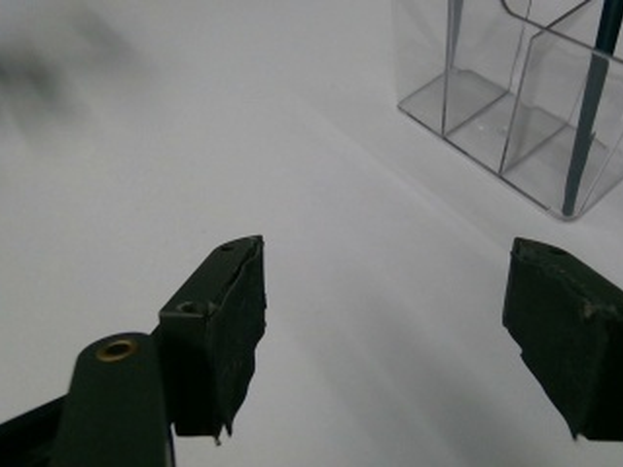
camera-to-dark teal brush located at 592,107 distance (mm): 147
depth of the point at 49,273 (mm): 248
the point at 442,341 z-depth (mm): 177
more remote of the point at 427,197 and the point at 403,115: point at 403,115
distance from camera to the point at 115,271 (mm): 239
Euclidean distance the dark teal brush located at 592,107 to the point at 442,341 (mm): 108
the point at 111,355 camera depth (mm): 68
